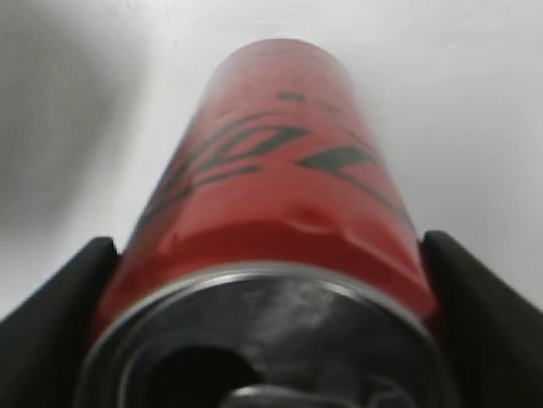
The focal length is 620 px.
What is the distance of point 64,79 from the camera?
34.8cm

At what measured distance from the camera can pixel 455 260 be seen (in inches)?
4.23

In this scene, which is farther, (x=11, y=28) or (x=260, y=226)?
(x=11, y=28)

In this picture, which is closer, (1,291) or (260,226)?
(260,226)

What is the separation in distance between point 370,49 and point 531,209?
130 millimetres

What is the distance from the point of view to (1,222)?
36.2 cm

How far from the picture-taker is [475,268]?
105 millimetres

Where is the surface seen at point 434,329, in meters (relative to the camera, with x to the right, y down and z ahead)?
(0.024, 0.018, 0.091)

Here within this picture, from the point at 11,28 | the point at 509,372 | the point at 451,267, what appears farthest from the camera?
the point at 11,28

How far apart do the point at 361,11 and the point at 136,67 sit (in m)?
0.13

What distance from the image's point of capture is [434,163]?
35.2 centimetres

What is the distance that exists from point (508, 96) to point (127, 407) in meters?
0.31

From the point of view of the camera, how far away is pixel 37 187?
1.176ft

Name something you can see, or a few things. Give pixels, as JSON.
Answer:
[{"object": "can", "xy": [274, 207]}]

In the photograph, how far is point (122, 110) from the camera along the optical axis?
0.35 metres

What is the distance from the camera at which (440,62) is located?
1.125 ft

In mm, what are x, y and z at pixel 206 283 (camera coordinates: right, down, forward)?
(-8, 10, 82)
